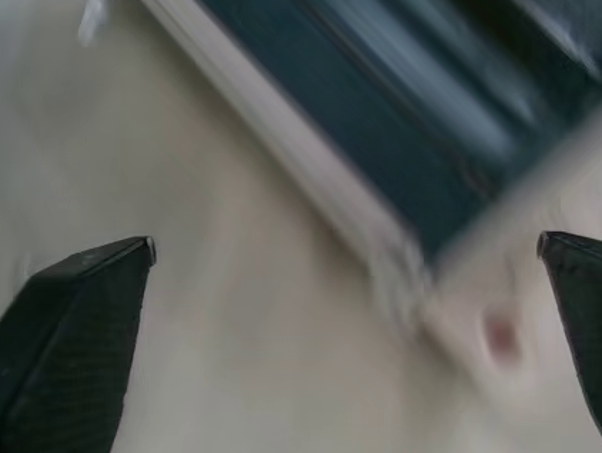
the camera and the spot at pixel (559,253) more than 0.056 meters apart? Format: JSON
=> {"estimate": true}
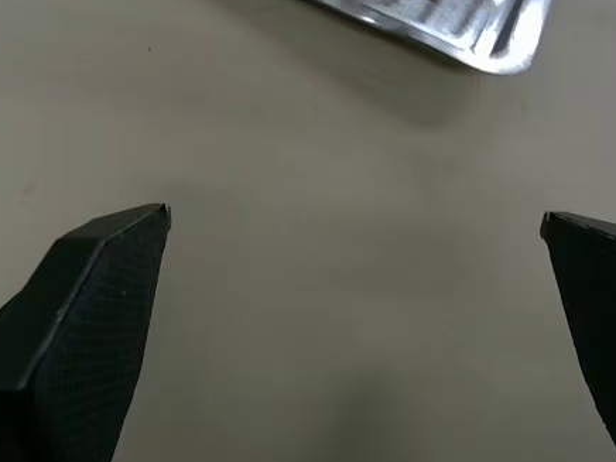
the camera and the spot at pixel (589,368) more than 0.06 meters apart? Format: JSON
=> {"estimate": true}
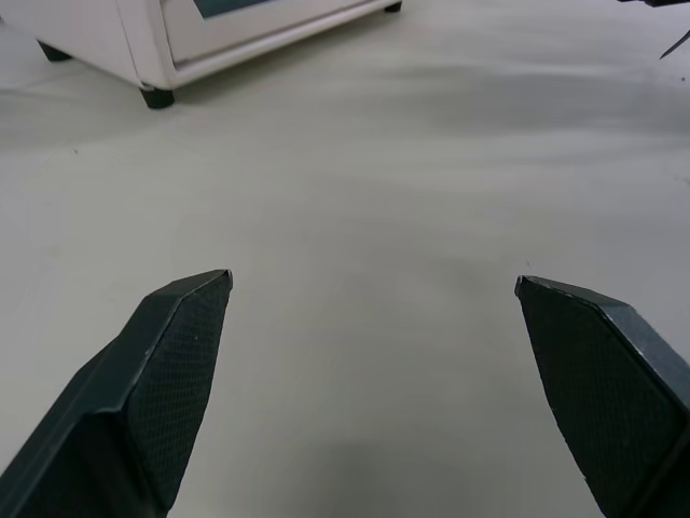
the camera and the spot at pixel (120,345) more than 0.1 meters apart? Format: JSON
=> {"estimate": false}
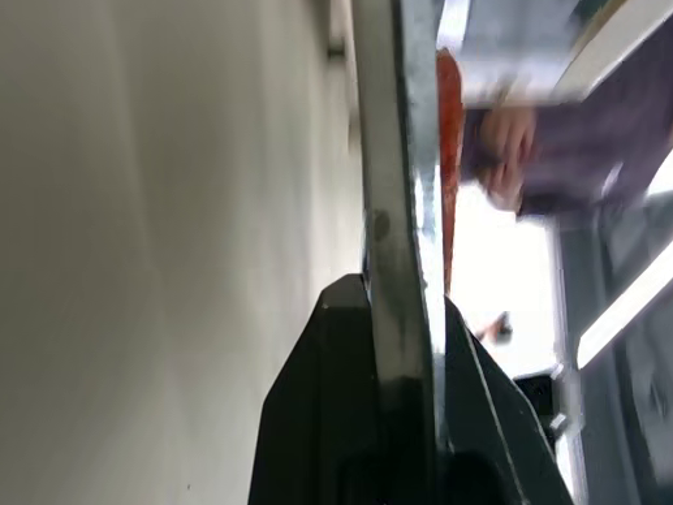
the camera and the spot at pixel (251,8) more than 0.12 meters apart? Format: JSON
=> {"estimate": true}
